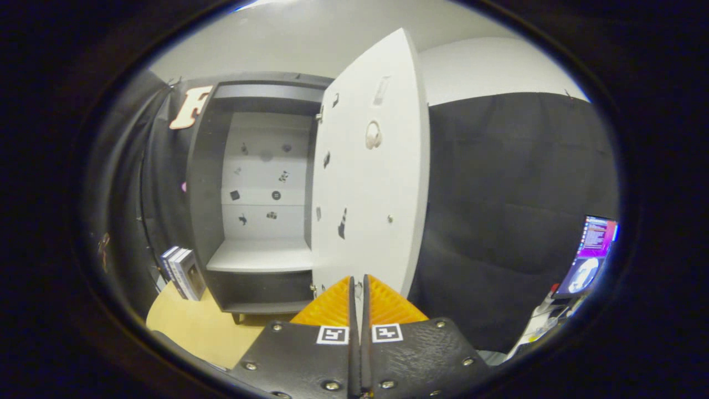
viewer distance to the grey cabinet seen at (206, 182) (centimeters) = 38.9
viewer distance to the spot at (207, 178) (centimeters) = 39.7
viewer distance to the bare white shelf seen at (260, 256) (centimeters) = 51.2
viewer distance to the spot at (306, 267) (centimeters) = 49.4
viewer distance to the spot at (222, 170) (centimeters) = 54.0
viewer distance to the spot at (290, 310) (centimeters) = 47.8
